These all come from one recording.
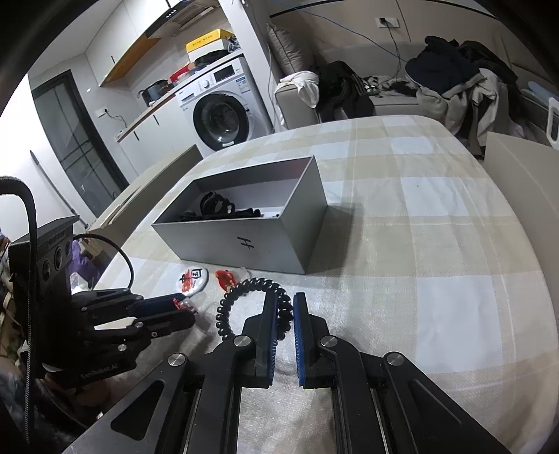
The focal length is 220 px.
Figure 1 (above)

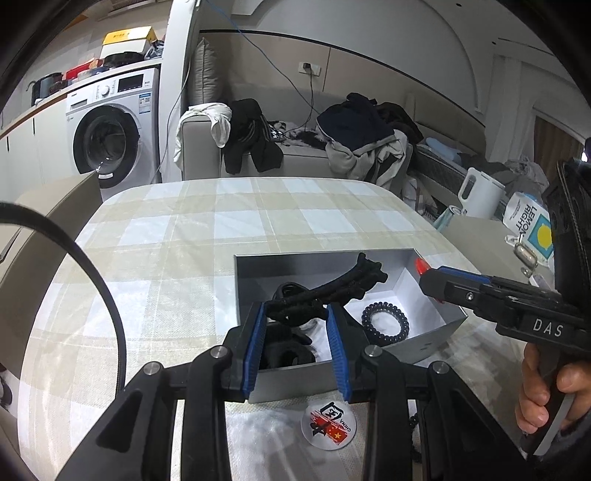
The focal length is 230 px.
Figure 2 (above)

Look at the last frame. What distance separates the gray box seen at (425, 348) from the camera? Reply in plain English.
The gray box seen at (425, 348) is at a depth of 15 cm.
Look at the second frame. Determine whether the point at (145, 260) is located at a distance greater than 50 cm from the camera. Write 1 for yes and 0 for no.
0
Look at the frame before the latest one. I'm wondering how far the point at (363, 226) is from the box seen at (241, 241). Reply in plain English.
distance from the box seen at (241, 241) to the point at (363, 226) is roughly 11 cm
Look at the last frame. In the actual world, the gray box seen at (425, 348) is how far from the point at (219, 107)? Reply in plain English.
distance from the gray box seen at (425, 348) to the point at (219, 107) is roughly 114 cm
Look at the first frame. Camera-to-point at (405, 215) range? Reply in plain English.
The depth of the point at (405, 215) is 19 cm.
